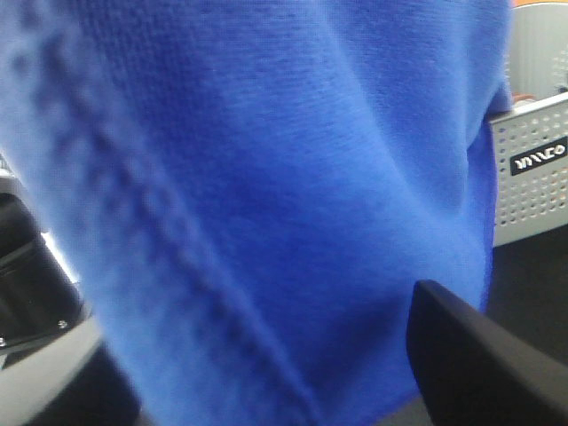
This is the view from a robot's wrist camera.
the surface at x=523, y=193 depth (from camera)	0.352 metres
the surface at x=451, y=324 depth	0.097 metres
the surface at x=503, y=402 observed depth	0.079 metres
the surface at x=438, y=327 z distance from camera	0.103 metres
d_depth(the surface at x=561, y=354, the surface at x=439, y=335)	0.203 metres
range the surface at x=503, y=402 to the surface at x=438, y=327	0.026 metres
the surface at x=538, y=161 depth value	0.336 metres
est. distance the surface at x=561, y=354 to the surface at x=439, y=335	0.266 metres
